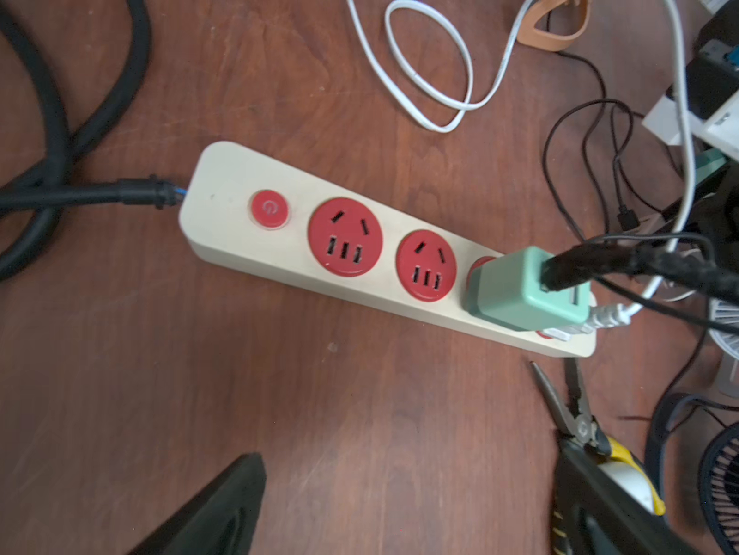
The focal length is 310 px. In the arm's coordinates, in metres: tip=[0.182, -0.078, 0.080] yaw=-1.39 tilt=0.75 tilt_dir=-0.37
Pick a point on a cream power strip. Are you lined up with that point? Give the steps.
Cream power strip: pixel (225, 192)
Spot straight below the gripper: (350, 410)
Error right in the picture: about -0.061 m
Error up in the picture: about 0.090 m
Picture right, in the arm's axes = (cos(yaw), sin(yaw)) = (cos(-1.39), sin(-1.39)) = (0.180, -0.984)
Picture up, in the arm's axes = (-sin(yaw), cos(yaw)) = (0.984, 0.180)
Move = error right * picture right + error up * picture up = -0.061 * (0.180, -0.984) + 0.090 * (0.984, 0.180) = (0.078, 0.076) m
New position = tip + move = (0.182, -0.078) + (0.078, 0.076) = (0.260, -0.002) m
Length of the move = sqrt(0.078^2 + 0.076^2) = 0.109 m
Lined up (within 0.02 m)? 0.109 >= 0.02, so no
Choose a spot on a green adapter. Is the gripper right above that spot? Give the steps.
Green adapter: pixel (522, 288)
Spot straight below the gripper: (350, 410)
Error right in the picture: about 0.055 m
Error up in the picture: about 0.054 m
Picture right, in the arm's axes = (cos(yaw), sin(yaw)) = (cos(-1.39), sin(-1.39)) = (0.180, -0.984)
Picture up, in the arm's axes = (-sin(yaw), cos(yaw)) = (0.984, 0.180)
Move = error right * picture right + error up * picture up = 0.055 * (0.180, -0.984) + 0.054 * (0.984, 0.180) = (0.063, -0.044) m
New position = tip + move = (0.182, -0.078) + (0.063, -0.044) = (0.245, -0.122) m
Length of the move = sqrt(0.063^2 + (-0.044)^2) = 0.077 m
Lined up (within 0.02 m)? 0.077 >= 0.02, so no
